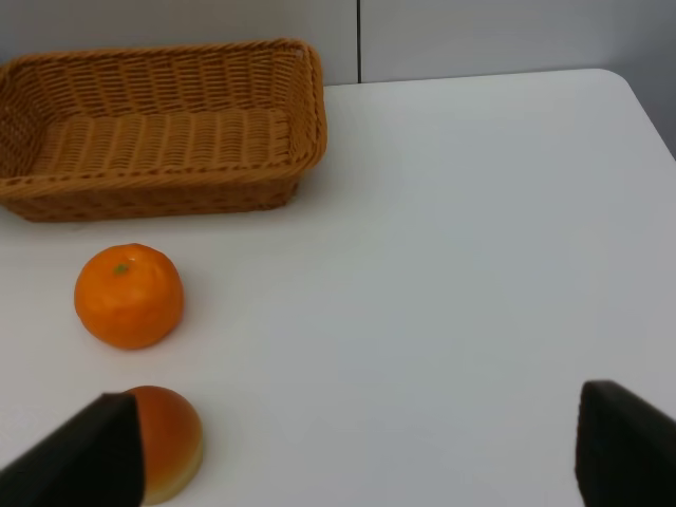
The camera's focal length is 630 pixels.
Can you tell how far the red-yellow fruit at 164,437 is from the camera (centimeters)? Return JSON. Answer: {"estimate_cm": 35.3}
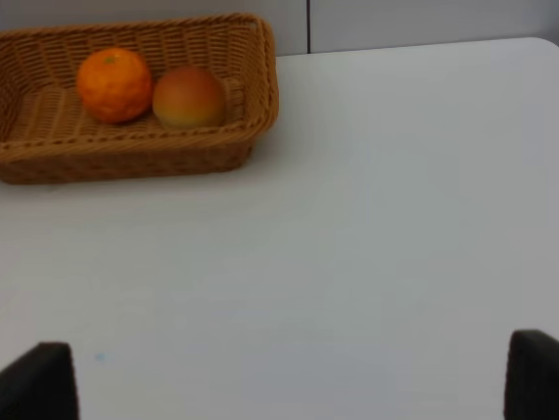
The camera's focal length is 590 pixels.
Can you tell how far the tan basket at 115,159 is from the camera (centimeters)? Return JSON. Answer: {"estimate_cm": 51.2}
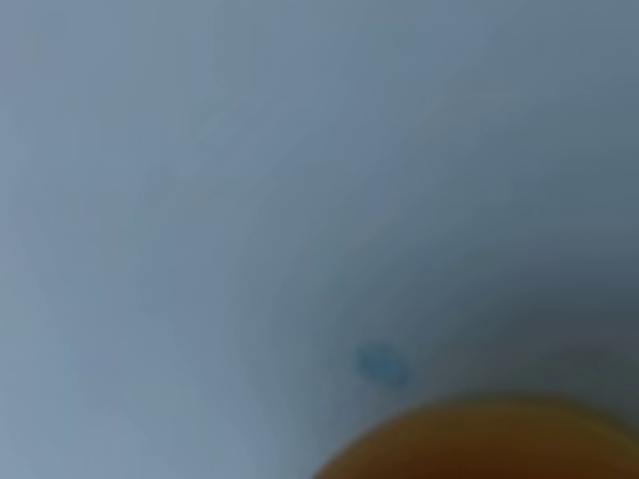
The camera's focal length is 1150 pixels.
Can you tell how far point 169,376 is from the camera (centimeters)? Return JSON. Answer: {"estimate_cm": 17.7}
